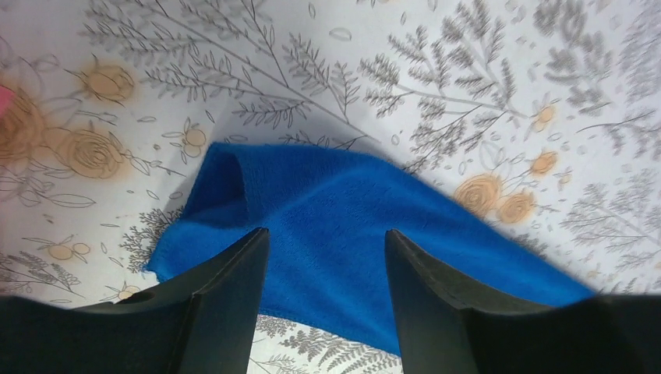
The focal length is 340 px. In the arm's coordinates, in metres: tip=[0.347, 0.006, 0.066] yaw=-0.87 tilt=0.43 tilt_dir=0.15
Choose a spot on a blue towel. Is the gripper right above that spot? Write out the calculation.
Blue towel: pixel (326, 196)
Where the gripper would land: (309, 190)
Error right in the image ≈ 0.012 m
Error up in the image ≈ -0.013 m
Image right, in the arm's axes = (cos(yaw), sin(yaw)) = (cos(-0.87), sin(-0.87)) = (0.645, -0.764)
Image up, in the arm's axes = (-sin(yaw), cos(yaw)) = (0.764, 0.645)
Move = error right * image right + error up * image up = 0.012 * (0.645, -0.764) + (-0.013) * (0.764, 0.645) = (-0.002, -0.018) m
Goal = tip + move = (0.347, 0.006) + (-0.002, -0.018) = (0.345, -0.012) m
Length of the move = sqrt((-0.002)^2 + (-0.018)^2) = 0.018 m
Lined up (within 0.02 m)? 0.018 < 0.02, so yes
